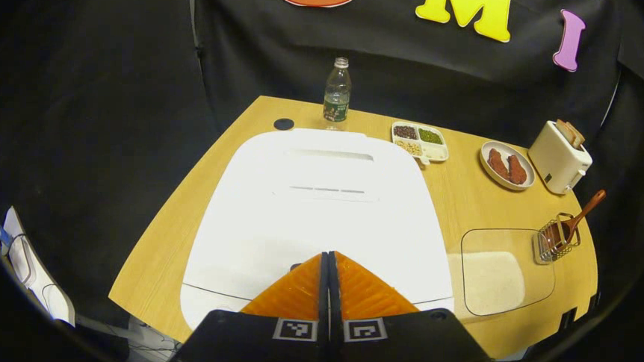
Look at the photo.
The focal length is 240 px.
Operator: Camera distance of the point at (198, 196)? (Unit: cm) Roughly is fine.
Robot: Somewhere near 41 centimetres.
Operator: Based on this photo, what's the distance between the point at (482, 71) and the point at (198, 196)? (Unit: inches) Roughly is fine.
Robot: Around 35 inches, point to point.
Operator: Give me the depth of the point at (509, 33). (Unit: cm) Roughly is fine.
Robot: Its depth is about 43 centimetres.
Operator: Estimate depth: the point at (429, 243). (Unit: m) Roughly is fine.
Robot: It's roughly 0.20 metres from the lens.
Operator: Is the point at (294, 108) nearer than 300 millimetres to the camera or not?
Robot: no
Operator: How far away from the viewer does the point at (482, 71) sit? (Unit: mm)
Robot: Its depth is about 570 millimetres.
